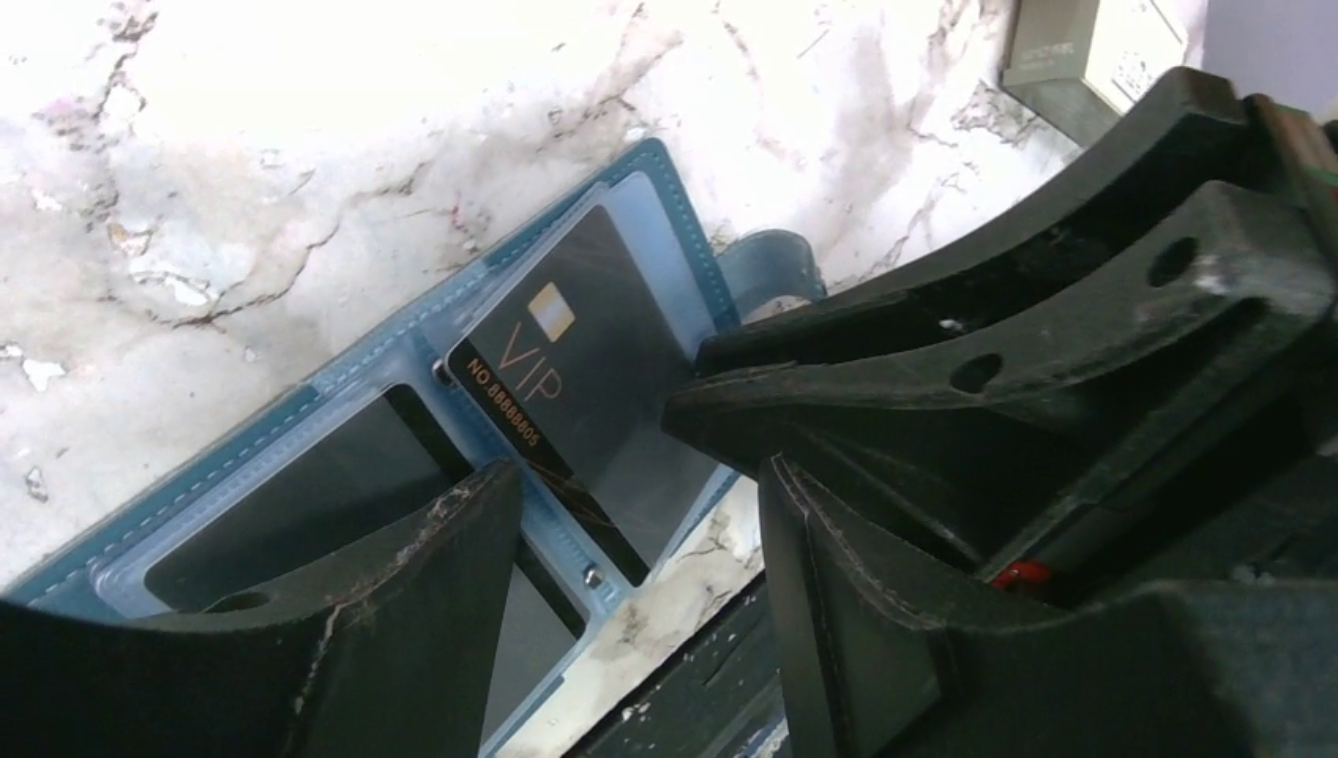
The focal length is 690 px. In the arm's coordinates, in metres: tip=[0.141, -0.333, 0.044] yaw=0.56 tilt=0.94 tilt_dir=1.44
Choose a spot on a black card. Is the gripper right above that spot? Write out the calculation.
Black card: pixel (568, 363)
Where the gripper would land: (580, 450)
Offset right in the picture: about -0.003 m
Offset up in the picture: about 0.020 m
Picture right, in the arm's axes = (cos(yaw), sin(yaw)) = (cos(0.56), sin(0.56)) = (0.847, 0.531)
Picture up, in the arm's axes = (-sin(yaw), cos(yaw)) = (-0.531, 0.847)
Move = offset right * picture right + offset up * picture up = -0.003 * (0.847, 0.531) + 0.020 * (-0.531, 0.847) = (-0.013, 0.015) m
Target = tip + move = (0.141, -0.333) + (-0.013, 0.015) = (0.128, -0.318) m
Distance to move = sqrt((-0.013)^2 + 0.015^2) = 0.01985 m
Lined up (within 0.02 m)? 0.01985 < 0.02, so yes
